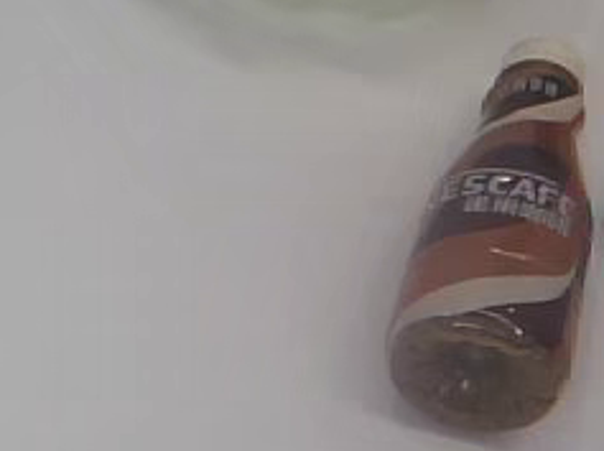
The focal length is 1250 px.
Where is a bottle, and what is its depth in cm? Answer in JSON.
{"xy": [493, 245], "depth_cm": 39.2}
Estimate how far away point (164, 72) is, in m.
0.536
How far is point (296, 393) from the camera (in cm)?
43.0
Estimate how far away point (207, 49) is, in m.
0.545
